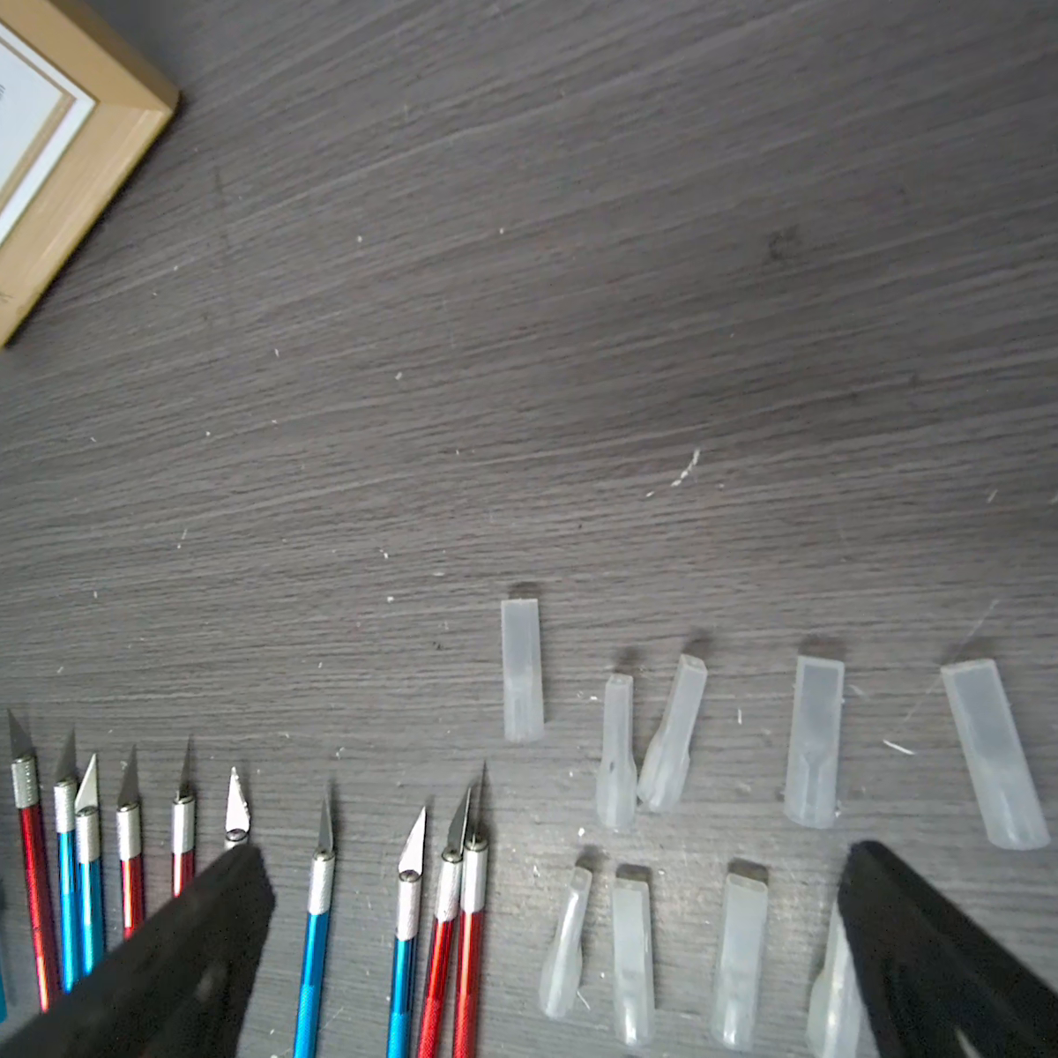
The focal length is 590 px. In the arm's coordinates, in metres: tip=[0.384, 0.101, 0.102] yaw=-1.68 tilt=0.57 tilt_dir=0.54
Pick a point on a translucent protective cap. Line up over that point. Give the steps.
Translucent protective cap: at (816, 721)
Going straight down, the gripper lands at: (673, 718)
Error right in the image ~ 0.038 m
Error up in the image ~ 0.002 m
Image right, in the arm's axes = (cos(yaw), sin(yaw)) = (cos(-1.68), sin(-1.68)) = (-0.109, -0.994)
Image up, in the arm's axes = (-sin(yaw), cos(yaw)) = (0.994, -0.109)
Move = error right * image right + error up * image up = 0.038 * (-0.109, -0.994) + 0.002 * (0.994, -0.109) = (-0.002, -0.038) m
New position = tip + move = (0.384, 0.101) + (-0.002, -0.038) = (0.382, 0.063) m
Length of the move = sqrt((-0.002)**2 + (-0.038)**2) = 0.038 m
Lined up before moving (within 0.02 m)? 0.038 >= 0.02, so no
